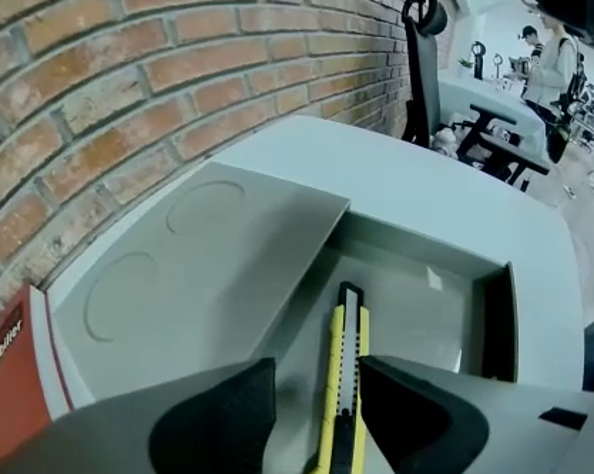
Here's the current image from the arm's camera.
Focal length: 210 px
Operator: Who is nearer to the camera, the open grey box near <433, 266> or the point at <292, 392>?
Robot: The point at <292, 392>.
Operator: Who is nearer to the camera, the point at <344, 417> or the point at <181, 151>?
Robot: The point at <344, 417>.
Operator: Who is nearer to the camera, the point at <212, 199> or the point at <338, 174>?
Robot: The point at <212, 199>.
